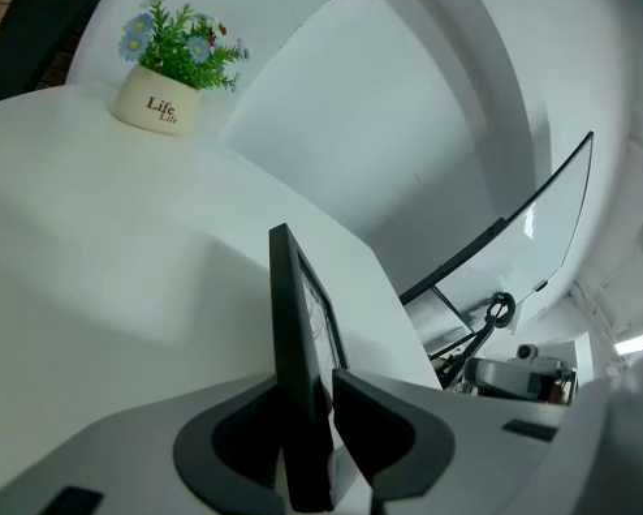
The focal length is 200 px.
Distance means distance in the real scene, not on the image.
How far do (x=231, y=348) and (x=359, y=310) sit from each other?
0.688 ft

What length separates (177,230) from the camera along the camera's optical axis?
14.3 cm

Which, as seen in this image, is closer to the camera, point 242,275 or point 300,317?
point 300,317

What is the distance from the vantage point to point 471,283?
68.1 cm

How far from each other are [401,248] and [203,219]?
2.820ft

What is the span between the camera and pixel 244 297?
14.9cm

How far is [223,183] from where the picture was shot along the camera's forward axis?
0.817 feet

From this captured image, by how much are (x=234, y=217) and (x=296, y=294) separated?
0.156 meters

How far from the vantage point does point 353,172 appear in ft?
2.044

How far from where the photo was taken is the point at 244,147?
0.401 m

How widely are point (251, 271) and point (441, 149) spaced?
773mm

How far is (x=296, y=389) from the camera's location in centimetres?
7.5

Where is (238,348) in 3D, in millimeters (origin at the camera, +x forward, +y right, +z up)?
(116, -55, -60)

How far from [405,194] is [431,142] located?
8.20 inches

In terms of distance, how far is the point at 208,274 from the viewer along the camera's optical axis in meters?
0.139

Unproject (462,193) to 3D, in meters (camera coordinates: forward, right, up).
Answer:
(0.742, 0.607, 0.285)

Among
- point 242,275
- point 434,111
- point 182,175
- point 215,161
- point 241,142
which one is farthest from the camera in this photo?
point 434,111

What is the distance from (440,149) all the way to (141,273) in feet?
2.769

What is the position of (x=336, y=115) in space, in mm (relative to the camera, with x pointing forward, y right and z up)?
(498, 45, 402)

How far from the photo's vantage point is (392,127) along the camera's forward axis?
21.42 inches

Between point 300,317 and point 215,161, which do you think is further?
point 215,161

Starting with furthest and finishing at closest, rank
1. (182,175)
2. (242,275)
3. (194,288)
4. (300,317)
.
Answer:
(182,175) > (242,275) > (194,288) > (300,317)
